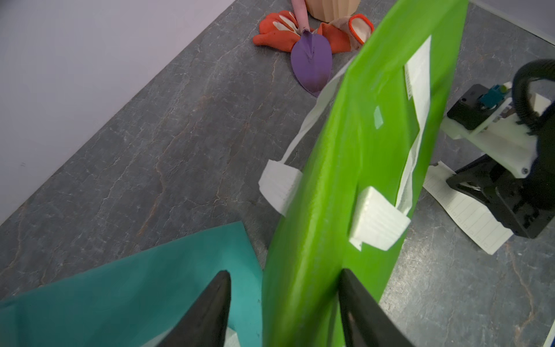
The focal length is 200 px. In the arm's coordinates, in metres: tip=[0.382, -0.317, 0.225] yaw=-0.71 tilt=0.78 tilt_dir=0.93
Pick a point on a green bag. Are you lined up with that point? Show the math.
Green bag: at (297, 253)
Where the gripper would land if it went straight down: (280, 281)
Offset right in the image ~ 0.008 m
Offset up in the image ~ 0.014 m
Image right, in the arm's axes = (cos(yaw), sin(yaw)) = (cos(-0.71), sin(-0.71)) = (0.758, -0.652)
Image up, in the arm's axes = (-sin(yaw), cos(yaw)) = (0.652, 0.758)
Move = offset right * image right + offset up * image up = 0.008 * (0.758, -0.652) + 0.014 * (0.652, 0.758) = (0.015, 0.005) m
Goal = tip + move = (0.382, -0.317) + (0.015, 0.005) = (0.397, -0.312) m
Length of the move = sqrt(0.015**2 + 0.005**2) = 0.016 m
Lined up (within 0.02 m)? 0.016 < 0.02, so yes
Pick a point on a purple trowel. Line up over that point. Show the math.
Purple trowel: at (311, 53)
Where the gripper would land if it went straight down: (280, 281)
Offset right in the image ~ 0.044 m
Offset up in the image ~ 0.304 m
Image right, in the arm's axes = (cos(yaw), sin(yaw)) = (cos(-0.71), sin(-0.71)) = (0.758, -0.652)
Image up, in the arm's axes = (-sin(yaw), cos(yaw)) = (0.652, 0.758)
Move = offset right * image right + offset up * image up = 0.044 * (0.758, -0.652) + 0.304 * (0.652, 0.758) = (0.232, 0.202) m
Goal = tip + move = (0.382, -0.317) + (0.232, 0.202) = (0.614, -0.115) m
Length of the move = sqrt(0.232**2 + 0.202**2) = 0.308 m
Lined up already (within 0.02 m)? 0.308 >= 0.02, so no
